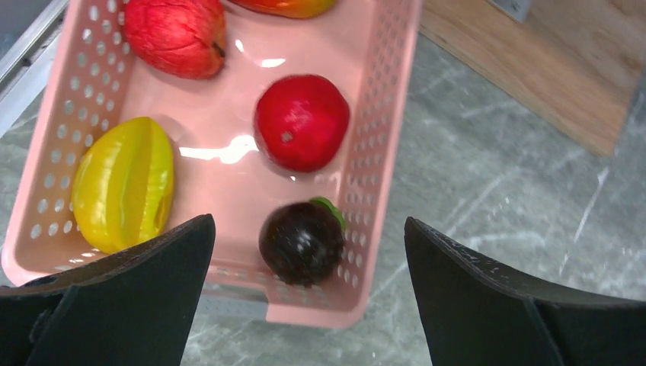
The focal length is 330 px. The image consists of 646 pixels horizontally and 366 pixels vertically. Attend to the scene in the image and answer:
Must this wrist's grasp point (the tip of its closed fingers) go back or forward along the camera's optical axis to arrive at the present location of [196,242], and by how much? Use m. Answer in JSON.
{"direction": "back", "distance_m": 0.023}

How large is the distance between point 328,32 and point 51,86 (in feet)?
0.709

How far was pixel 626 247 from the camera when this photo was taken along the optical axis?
384 mm

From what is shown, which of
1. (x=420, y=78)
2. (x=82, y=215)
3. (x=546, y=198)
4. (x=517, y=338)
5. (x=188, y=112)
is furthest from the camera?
(x=546, y=198)

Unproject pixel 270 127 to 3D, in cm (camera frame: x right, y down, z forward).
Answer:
(-3.6, -3.9, 22.6)

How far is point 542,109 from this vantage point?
349mm

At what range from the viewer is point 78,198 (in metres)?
0.210

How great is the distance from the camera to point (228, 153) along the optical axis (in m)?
0.279

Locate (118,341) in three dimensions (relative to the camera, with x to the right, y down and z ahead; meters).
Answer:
(-0.050, 0.038, 0.080)

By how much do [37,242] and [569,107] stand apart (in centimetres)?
48.4

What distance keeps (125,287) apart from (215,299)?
125mm

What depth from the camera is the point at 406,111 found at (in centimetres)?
32.2

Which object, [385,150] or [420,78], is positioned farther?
[420,78]

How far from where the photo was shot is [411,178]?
0.321 m

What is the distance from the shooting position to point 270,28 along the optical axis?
289 millimetres

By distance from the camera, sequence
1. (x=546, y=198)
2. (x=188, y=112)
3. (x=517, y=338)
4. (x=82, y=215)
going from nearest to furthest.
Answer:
1. (x=517, y=338)
2. (x=82, y=215)
3. (x=188, y=112)
4. (x=546, y=198)

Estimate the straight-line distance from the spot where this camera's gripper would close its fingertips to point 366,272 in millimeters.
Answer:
90

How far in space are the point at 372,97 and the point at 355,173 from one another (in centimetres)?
6.4

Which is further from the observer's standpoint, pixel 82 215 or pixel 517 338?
pixel 82 215

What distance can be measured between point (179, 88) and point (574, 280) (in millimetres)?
452

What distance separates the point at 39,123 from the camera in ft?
0.601

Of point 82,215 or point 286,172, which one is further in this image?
point 286,172

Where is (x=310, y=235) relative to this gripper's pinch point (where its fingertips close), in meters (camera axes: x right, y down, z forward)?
(-0.002, 0.019, 0.085)

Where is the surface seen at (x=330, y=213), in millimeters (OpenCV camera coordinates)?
(6, 21, 253)

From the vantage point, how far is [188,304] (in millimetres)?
120

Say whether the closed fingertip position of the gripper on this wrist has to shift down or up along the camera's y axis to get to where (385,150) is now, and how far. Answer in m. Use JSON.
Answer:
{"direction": "up", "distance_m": 0.042}

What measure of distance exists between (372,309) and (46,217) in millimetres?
259
